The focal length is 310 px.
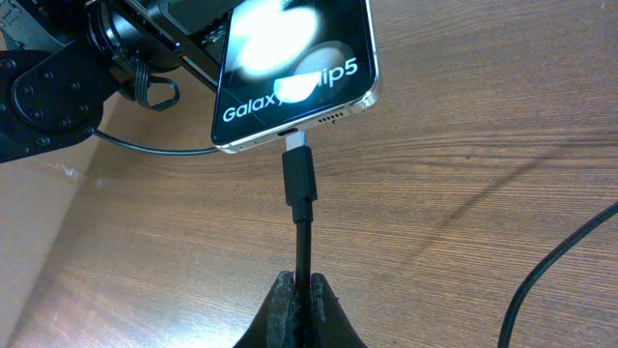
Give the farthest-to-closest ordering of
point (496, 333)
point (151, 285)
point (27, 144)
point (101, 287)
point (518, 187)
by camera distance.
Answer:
point (101, 287) → point (151, 285) → point (518, 187) → point (496, 333) → point (27, 144)

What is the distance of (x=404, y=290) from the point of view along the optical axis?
0.910 feet

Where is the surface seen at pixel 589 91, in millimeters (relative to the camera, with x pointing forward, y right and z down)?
(264, 241, -69)

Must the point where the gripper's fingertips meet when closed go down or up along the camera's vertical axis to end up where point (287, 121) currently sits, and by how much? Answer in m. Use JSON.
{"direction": "up", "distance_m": 0.053}

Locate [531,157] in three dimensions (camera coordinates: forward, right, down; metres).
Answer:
(0.267, 0.193, -0.014)

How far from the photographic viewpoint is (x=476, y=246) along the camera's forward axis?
0.262 meters

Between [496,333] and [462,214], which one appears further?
[462,214]

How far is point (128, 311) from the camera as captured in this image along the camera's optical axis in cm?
46.0

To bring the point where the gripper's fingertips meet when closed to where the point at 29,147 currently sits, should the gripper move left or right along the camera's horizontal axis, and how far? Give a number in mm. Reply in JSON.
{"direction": "left", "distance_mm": 161}

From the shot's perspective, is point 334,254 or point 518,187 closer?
point 518,187

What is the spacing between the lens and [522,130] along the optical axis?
0.279 meters

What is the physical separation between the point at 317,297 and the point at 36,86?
0.206 m

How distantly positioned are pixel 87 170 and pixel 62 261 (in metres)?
0.217

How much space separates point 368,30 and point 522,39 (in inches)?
11.68

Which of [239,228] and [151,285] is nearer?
[239,228]

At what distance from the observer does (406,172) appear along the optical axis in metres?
0.321

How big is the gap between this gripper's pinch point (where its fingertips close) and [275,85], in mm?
73

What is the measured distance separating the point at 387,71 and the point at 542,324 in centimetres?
29.4

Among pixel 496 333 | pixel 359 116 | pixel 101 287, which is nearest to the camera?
pixel 496 333

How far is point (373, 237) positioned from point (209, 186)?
0.275 m

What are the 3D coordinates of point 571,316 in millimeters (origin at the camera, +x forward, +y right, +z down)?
(215, 184, 99)

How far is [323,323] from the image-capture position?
2.47 inches

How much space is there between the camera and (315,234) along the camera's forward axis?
0.348m

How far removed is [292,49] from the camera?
0.121 m

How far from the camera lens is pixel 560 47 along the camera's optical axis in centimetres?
29.0

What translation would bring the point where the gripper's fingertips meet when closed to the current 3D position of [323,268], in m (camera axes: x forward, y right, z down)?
(0.232, 0.018, 0.064)

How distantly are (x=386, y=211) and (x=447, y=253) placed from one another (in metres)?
0.069
